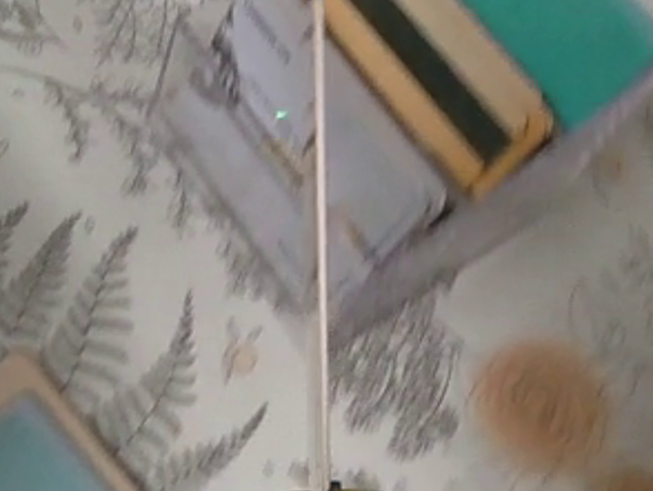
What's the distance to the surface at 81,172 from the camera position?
11.4 inches.
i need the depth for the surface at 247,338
I'd say 10.7 inches.
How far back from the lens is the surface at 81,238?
Close to 11.1 inches.
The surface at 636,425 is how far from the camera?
That's 10.5 inches.
